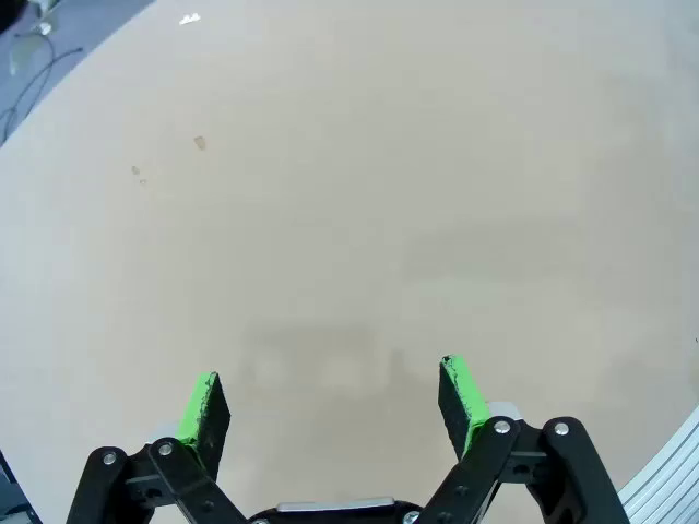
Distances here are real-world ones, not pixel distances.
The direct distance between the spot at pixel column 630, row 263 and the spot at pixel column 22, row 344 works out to 50.7 centimetres.
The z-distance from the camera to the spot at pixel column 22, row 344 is 26.9 centimetres.
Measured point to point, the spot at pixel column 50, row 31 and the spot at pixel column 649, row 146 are 256.0 centimetres apart.
